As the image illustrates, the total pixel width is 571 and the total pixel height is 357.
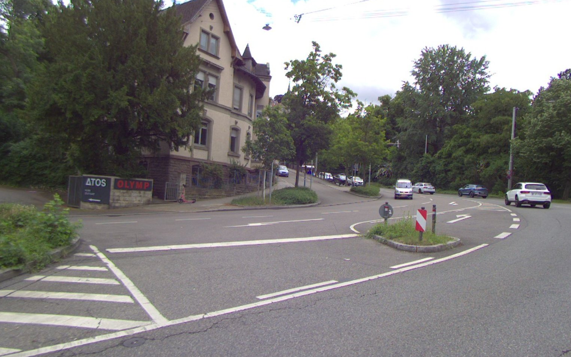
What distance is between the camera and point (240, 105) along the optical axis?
33.1 m

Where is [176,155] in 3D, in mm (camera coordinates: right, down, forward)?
(-8025, -1606, 27000)

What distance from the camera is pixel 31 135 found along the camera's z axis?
34962mm

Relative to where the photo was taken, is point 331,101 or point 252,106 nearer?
point 331,101

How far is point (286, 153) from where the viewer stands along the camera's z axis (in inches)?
1004

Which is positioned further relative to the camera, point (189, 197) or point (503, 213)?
point (189, 197)

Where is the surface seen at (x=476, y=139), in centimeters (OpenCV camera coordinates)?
(2847, -558, 5496)

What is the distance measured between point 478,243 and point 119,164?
803 inches

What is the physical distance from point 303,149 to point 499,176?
30.3m

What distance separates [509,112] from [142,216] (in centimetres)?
5568

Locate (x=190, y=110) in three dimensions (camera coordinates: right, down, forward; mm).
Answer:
(-5475, -3786, 21211)

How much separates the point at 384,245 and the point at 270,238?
112 inches

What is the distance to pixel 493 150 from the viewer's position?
57.4 meters

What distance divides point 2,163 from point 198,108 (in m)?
18.3

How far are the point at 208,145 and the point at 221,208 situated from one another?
1017 cm

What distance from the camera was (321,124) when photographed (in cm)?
2685

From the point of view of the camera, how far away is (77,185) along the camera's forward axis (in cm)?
2363

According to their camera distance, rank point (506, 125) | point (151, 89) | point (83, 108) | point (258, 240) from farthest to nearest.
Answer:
1. point (506, 125)
2. point (151, 89)
3. point (83, 108)
4. point (258, 240)

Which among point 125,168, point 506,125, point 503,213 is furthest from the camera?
point 506,125

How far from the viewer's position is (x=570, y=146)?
38194 millimetres

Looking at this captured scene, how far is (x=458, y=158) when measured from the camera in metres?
56.1

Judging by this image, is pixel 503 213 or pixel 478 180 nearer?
pixel 503 213

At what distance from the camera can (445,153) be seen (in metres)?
60.6
